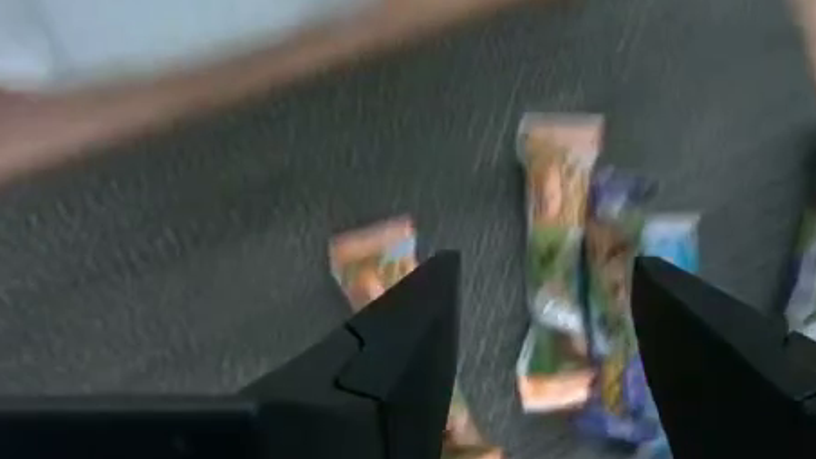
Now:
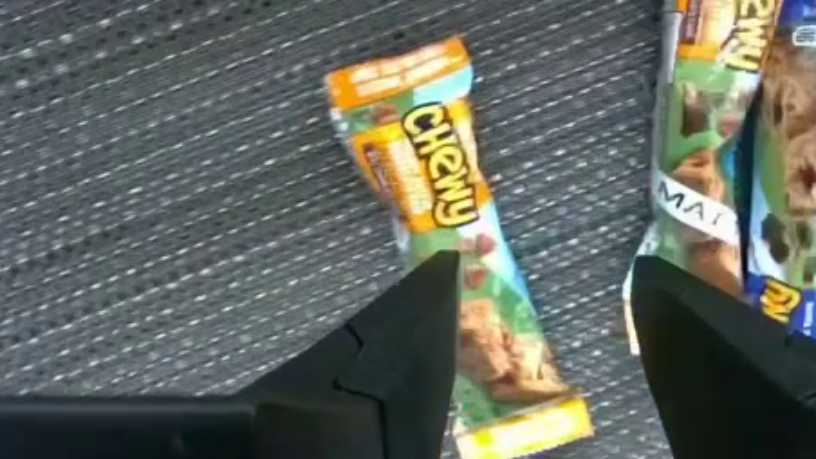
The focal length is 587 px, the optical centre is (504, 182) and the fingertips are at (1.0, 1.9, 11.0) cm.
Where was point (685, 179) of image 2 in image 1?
[547, 293]
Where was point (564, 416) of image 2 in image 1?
out of view
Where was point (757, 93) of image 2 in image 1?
[582, 239]
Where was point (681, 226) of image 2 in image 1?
[548, 325]
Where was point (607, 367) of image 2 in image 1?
[513, 431]
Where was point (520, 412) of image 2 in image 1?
out of view
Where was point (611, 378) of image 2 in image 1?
[516, 439]
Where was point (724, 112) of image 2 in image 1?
[564, 252]
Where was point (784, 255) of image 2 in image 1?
[611, 339]
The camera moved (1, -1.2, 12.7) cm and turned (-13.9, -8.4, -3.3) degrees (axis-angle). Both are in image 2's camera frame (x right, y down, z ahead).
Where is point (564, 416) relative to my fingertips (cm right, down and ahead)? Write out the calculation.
Match in image 1: out of view, so can't triangulate
Depth ≈ 20.0 cm
Right of the camera = (x − centre x) × depth / focal length = (564 − 504) × 20.0 / 587 = 2.0 cm
Down from the camera = (y − centre y) × depth / focal length = (416 − 182) × 20.0 / 587 = 8.0 cm
From the fingertips = (right, down, depth) − fingertips = (2.0, 8.0, 20.0) − (1.0, 1.9, 11.0) = (1.0, 6.1, 9.0) cm
Between the fingers? no
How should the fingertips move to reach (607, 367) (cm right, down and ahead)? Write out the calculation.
Match in image 1: (513, 431)
Lens distortion: small
Corrected for the turn = (513, 431) rotated by (13.9, 8.4, 3.3) degrees = (587, 280)
Shift in y = 280 − 367 = -87 px
Pixels from centre = 280 − 182 = 98 px
Depth = (focal length × move down − pixels from centre × move ahead) / shift = (587 × (-1.2) − 98 × 12.7) / (-87) = (-704.4 − 1244.6) / (-87) = -1949 / (-87) = 22.4 cm
Right of the camera = (x − centre x) × depth / focal length = (607 − 504) × 22.4 / 587 = 3.9 cm
Down from the camera = (y − centre y) × depth / focal length = (367 − 182) × 22.4 / 587 = 7.1 cm
From the fingertips = (right, down, depth) − fingertips = (3.9, 7.1, 22.4) − (1.0, 1.9, 11.0) = (2.9, 5.2, 11.4) cm
Between the fingers? no
